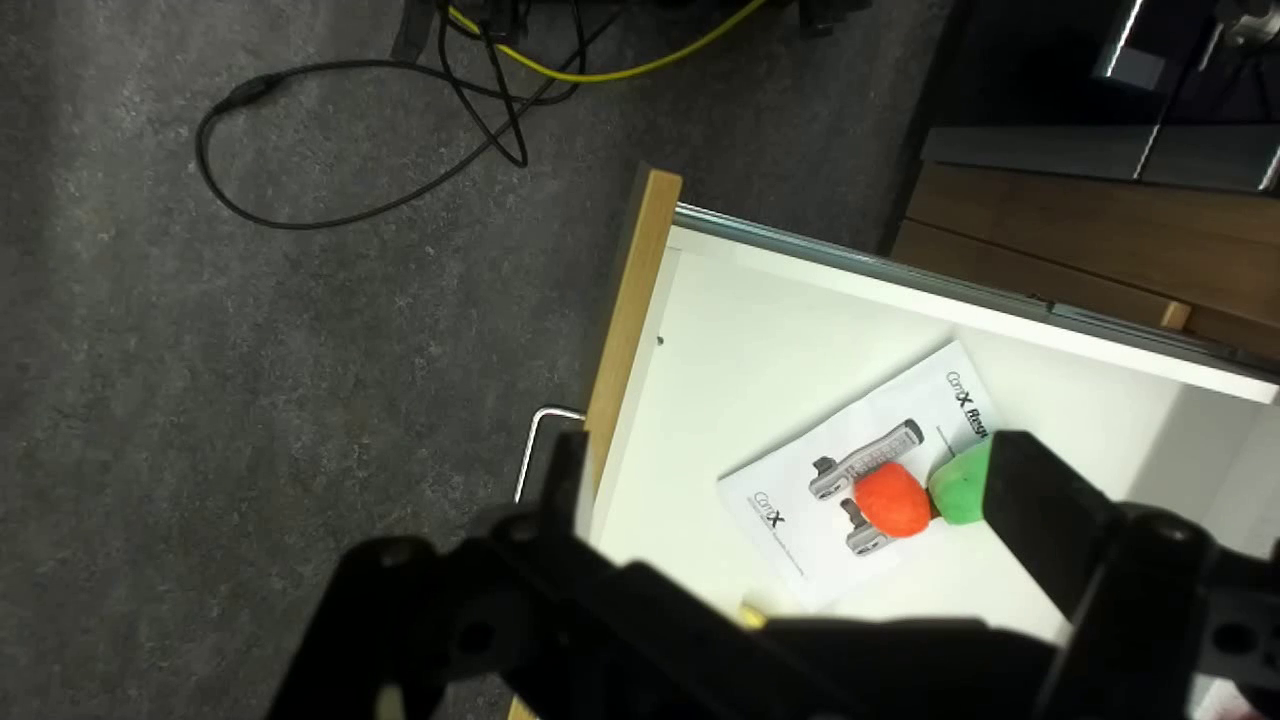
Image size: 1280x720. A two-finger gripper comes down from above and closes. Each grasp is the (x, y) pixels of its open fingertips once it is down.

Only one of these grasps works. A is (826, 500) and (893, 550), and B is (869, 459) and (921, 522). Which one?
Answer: B

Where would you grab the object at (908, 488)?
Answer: [[851, 520], [927, 470]]

